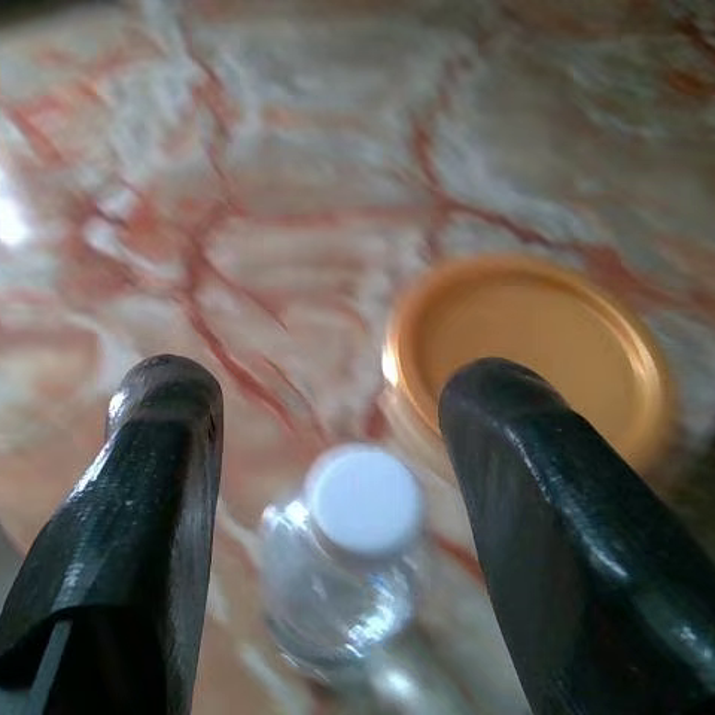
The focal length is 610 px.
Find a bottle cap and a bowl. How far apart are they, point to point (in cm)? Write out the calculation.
Bottle cap: at (364, 499), depth ≈ 13.8 cm
Bowl: at (525, 341), depth ≈ 28.3 cm
Offset in the image plane ≈ 10.1 cm
Depth offset = 28.3 - 13.8 = 14.5 cm
Total distance = sqrt(offset in the image plane^2 + depth offset^2) = sqrt(10.1^2 + 14.5^2) = 17.7 cm
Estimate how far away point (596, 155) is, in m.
0.456
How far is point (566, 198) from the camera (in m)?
0.423
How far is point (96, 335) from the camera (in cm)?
32.9
